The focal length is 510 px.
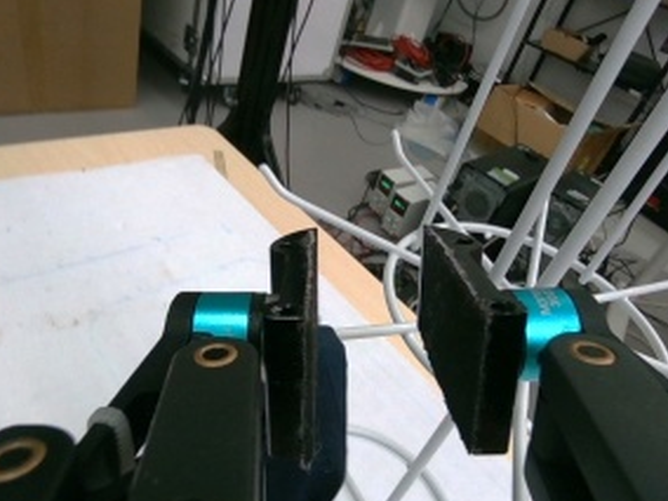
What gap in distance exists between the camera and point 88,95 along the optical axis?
188.7 centimetres

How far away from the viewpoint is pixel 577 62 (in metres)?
2.831

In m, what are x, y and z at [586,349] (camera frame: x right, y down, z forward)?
(0.035, 0.014, 0.071)

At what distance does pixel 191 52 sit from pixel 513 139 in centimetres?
159.9

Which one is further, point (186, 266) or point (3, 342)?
point (186, 266)

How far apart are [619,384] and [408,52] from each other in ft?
10.070

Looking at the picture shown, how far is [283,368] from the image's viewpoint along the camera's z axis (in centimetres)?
7.9

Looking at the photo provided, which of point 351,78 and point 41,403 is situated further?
point 351,78

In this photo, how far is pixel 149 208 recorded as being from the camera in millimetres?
494

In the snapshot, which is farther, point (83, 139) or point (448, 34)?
point (448, 34)

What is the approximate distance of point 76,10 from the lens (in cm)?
168.9

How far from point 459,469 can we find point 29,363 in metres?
0.303

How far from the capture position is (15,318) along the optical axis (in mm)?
354

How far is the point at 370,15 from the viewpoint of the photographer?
120.54 inches

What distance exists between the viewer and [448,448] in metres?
0.372

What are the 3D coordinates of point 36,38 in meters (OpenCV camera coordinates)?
(-0.995, -0.708, 1.668)

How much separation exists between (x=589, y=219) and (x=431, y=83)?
9.861 feet

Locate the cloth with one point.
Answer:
[325, 441]
